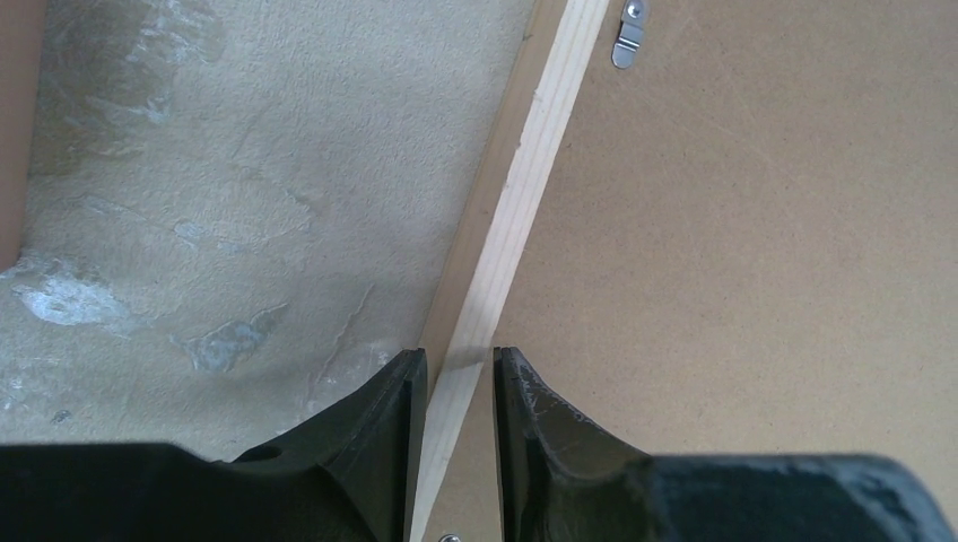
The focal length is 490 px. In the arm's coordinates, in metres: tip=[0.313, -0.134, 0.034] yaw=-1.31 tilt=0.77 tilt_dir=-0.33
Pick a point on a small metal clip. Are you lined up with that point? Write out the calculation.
Small metal clip: pixel (629, 45)
Spot straight below the gripper: (452, 351)
Offset right in the image ≈ 0.072 m
Offset up in the image ≈ 0.099 m
Image right, in the arm's axes = (cos(yaw), sin(yaw)) = (cos(-1.31), sin(-1.31)) = (0.258, -0.966)
Image up, in the arm's axes = (-sin(yaw), cos(yaw)) = (0.966, 0.258)
Move = offset right × image right + offset up × image up = 0.072 × (0.258, -0.966) + 0.099 × (0.966, 0.258) = (0.114, -0.044) m
Target = tip + move = (0.313, -0.134) + (0.114, -0.044) = (0.427, -0.178) m
Distance to move = √(0.114² + (-0.044)²) = 0.122 m
Lined up (within 0.02 m)? 0.122 ≥ 0.02, so no
